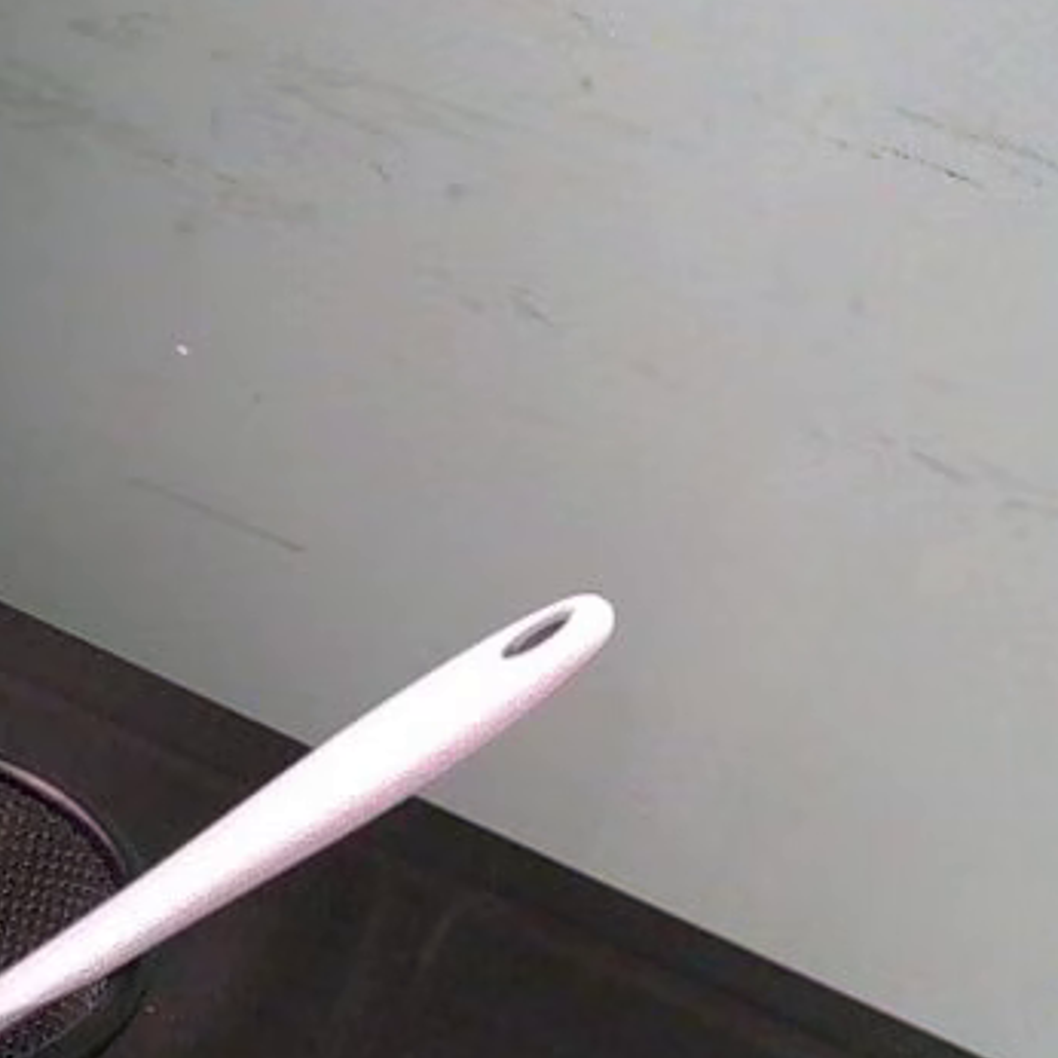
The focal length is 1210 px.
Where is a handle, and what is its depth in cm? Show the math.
Location: (463, 704)
Endpoints: (211, 827), (252, 888)
Apparent size = √((252 - 211)² + (888 - 827)²) = 73 px
True size ≈ 1.0 cm
Depth = focal length · true size / apparent size = 1210 · 1.0 / 73 = 16.6 cm
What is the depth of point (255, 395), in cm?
72.8
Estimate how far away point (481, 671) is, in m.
0.16
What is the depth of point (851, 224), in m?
0.60
